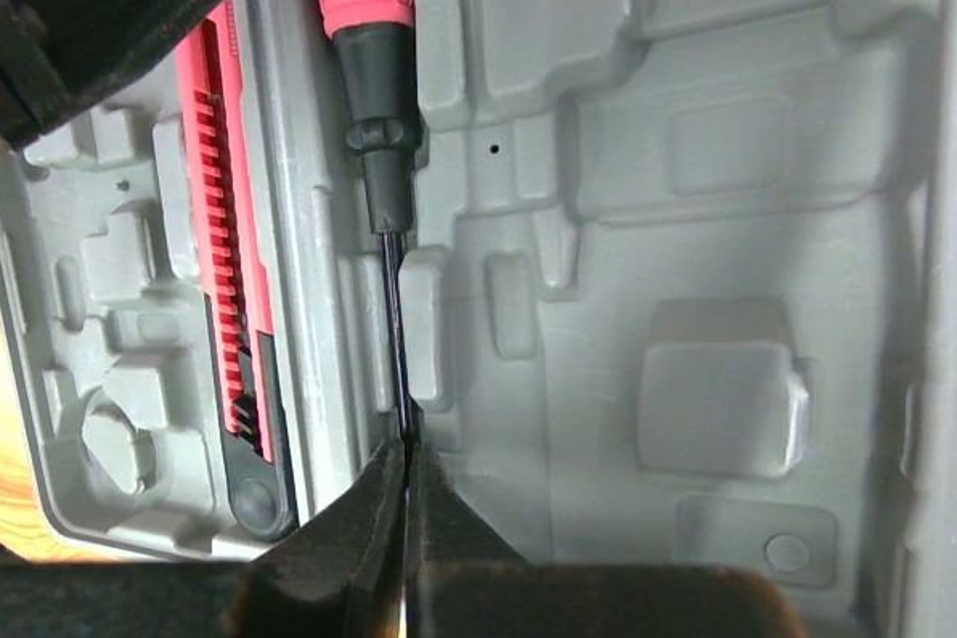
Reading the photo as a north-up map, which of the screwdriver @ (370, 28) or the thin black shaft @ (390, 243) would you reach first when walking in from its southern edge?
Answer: the thin black shaft
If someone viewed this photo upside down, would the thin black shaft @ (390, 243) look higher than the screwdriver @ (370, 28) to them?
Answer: yes
